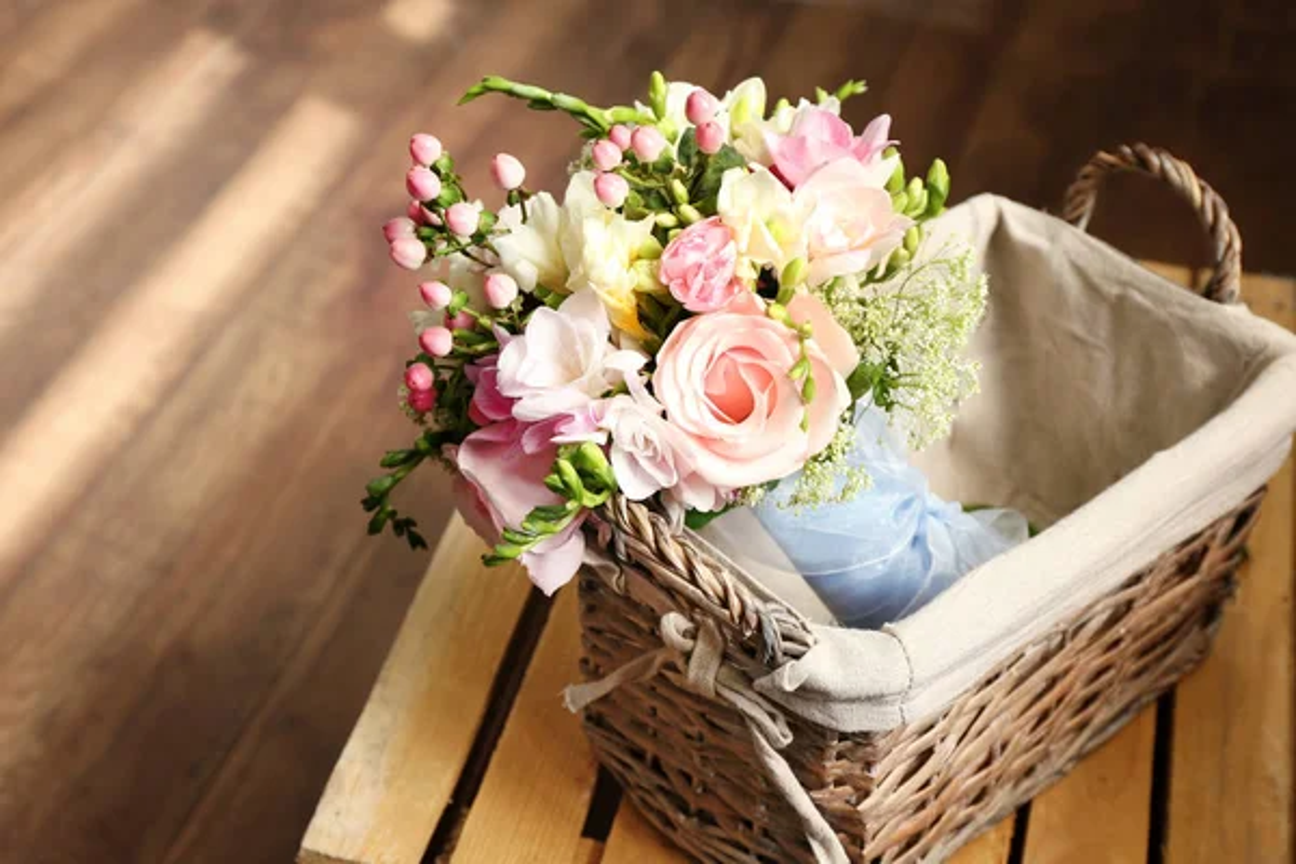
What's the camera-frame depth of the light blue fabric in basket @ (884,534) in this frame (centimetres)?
about 102 centimetres
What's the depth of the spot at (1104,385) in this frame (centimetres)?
about 115 centimetres
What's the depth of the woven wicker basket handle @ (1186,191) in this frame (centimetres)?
about 106 centimetres
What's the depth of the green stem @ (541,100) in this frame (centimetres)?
about 91 centimetres
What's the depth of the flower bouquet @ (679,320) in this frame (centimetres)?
about 91 centimetres
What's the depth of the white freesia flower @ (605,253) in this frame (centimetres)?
about 88 centimetres
